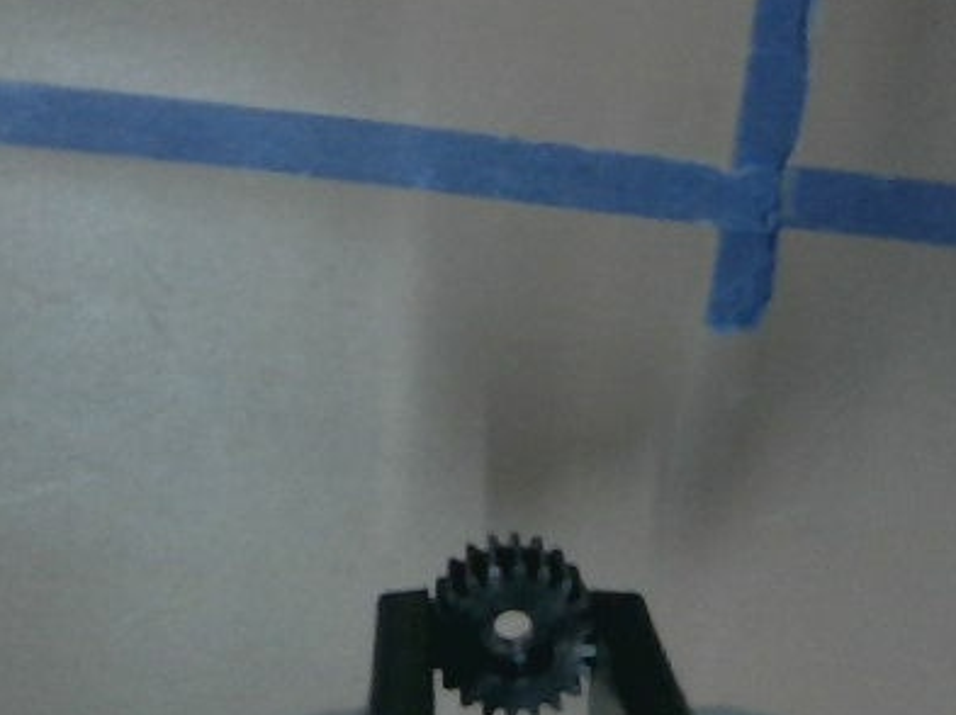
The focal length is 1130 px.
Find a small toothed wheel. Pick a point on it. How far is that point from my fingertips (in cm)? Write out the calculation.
Where the fingertips would meet: pixel (509, 665), depth ≈ 16.0 cm
Small toothed wheel: pixel (514, 628), depth ≈ 14.6 cm
Ahead = object depth - fingertip depth = 14.6 - 16.0 = -1.4 cm
Right of the fingertips ≈ 0.0 cm
Down from the fingertips ≈ -1.0 cm
Total distance = √(ahead² + right² + down²) = √((-1.4)² + 0.0² + (-1.0)²) = 1.7 cm
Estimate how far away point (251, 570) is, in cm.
19.0
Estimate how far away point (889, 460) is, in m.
0.186
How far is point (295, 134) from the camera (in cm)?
17.7
